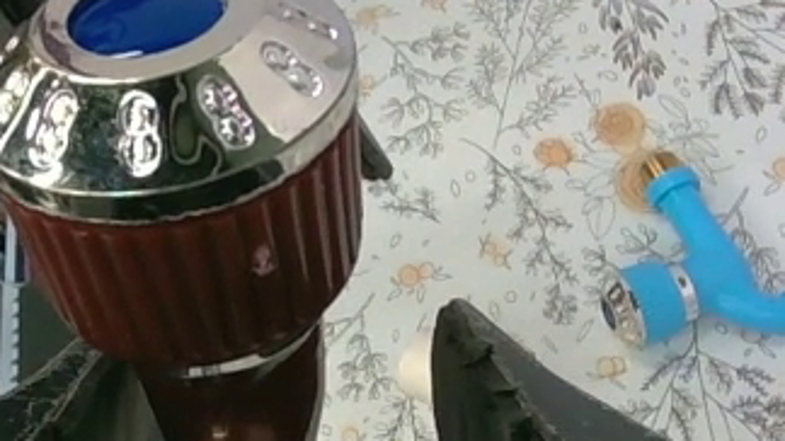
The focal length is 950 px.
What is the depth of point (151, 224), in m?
0.084
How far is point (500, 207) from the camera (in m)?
0.526
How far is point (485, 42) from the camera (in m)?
0.586
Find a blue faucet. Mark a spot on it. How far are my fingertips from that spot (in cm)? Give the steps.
Where the fingertips would meet: pixel (292, 321), depth ~ 14.9 cm
Blue faucet: pixel (652, 301), depth ~ 43.7 cm
Ahead = object depth - fingertip depth = 43.7 - 14.9 = 28.8 cm
Right of the fingertips ~ 16.2 cm
Down from the fingertips ~ 2.5 cm
Total distance = sqrt(ahead**2 + right**2 + down**2) = sqrt(28.8**2 + 16.2**2 + 2.5**2) = 33.1 cm
